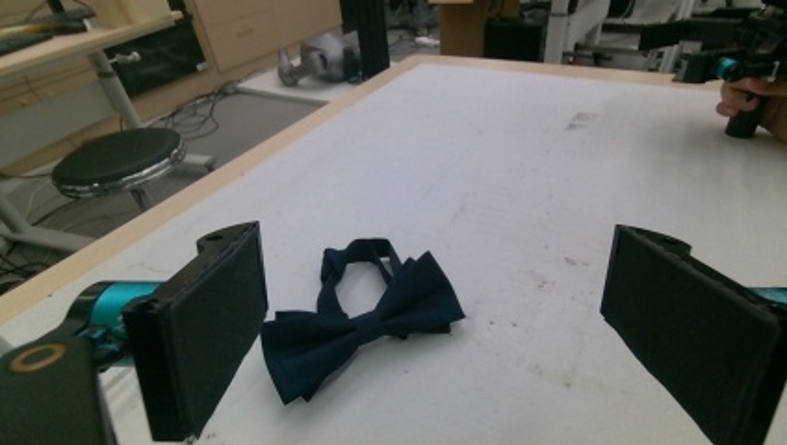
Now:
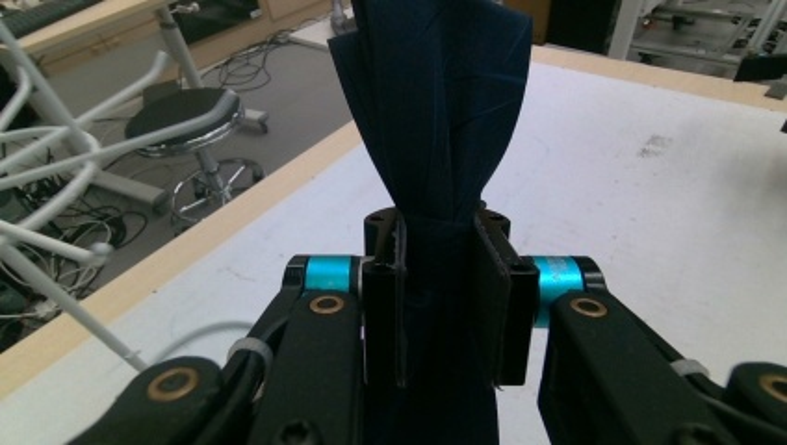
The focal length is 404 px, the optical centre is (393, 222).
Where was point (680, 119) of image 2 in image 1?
[601, 99]
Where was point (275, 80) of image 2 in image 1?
[223, 127]
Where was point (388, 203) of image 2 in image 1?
[321, 186]
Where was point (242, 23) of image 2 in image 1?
[188, 75]
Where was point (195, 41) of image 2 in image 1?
[139, 94]
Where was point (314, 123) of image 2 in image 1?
hidden
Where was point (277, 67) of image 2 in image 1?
[225, 115]
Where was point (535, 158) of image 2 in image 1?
[468, 139]
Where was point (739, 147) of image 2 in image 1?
[656, 116]
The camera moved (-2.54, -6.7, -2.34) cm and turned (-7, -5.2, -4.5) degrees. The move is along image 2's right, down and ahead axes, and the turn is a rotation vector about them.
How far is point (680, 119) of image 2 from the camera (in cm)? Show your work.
Match in image 1: (601, 99)
Lens distortion: small
With the camera's turn undone = (601, 99) rotated by (7, 5.2, 4.5) degrees = (673, 54)
Parallax in y = 54 - 119 = -65 px
Pixels from centre = 54 - 222 = -168 px
Depth = (focal length * move down - pixels from centre * move ahead) / parallax = (404 * (-6.7) - (-168) * (-2.34)) / (-65) = (-2706.8 - 393.12) / (-65) = -3099.92 / (-65) = 47.7 cm
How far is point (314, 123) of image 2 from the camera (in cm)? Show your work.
Match in image 1: hidden, so can't triangulate
Estimated depth ≈ 185.1 cm
